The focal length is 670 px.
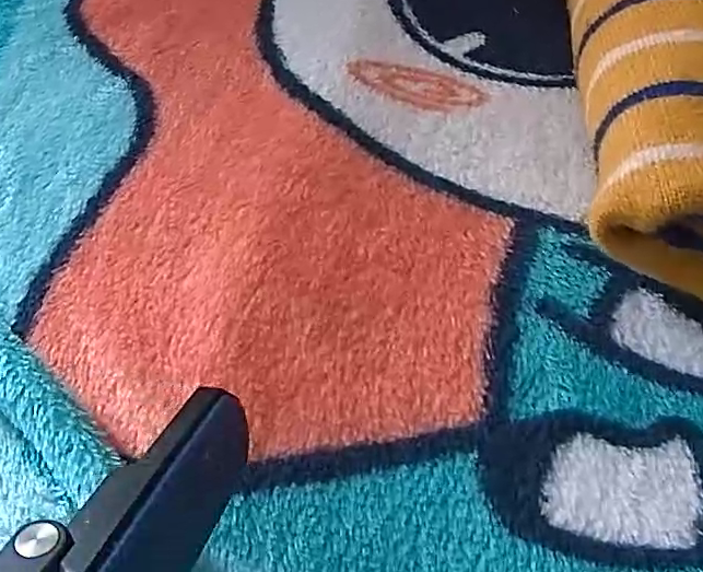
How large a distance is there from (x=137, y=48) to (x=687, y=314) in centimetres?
22.7

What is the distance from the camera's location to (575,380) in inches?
6.37

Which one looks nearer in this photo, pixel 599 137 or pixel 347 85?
pixel 599 137

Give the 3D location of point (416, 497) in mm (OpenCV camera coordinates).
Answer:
(13, 48, 149)

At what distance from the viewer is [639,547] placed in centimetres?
13.6

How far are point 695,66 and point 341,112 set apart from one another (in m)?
0.12

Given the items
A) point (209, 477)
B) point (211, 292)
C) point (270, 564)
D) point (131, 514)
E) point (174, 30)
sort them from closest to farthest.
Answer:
1. point (131, 514)
2. point (209, 477)
3. point (270, 564)
4. point (211, 292)
5. point (174, 30)

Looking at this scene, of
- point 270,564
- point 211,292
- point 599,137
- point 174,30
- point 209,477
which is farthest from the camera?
point 174,30

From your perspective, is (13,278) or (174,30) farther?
(174,30)

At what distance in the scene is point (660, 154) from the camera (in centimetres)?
13.9

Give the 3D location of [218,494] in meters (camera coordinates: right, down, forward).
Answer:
(-0.024, 0.035, 0.110)

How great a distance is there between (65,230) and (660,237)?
0.17 metres

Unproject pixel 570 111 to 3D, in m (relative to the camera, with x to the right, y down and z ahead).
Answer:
(0.076, -0.062, 0.222)

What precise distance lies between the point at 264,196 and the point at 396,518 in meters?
0.10

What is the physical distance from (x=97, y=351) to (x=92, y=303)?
0.02 meters

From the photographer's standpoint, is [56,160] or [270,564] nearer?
[270,564]

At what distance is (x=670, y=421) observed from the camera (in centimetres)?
15.2

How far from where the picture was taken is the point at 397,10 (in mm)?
257

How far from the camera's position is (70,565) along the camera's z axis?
75 millimetres

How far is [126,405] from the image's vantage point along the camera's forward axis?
163mm

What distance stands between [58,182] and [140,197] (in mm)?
35

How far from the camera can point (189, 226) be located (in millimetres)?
197

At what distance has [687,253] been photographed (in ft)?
0.51
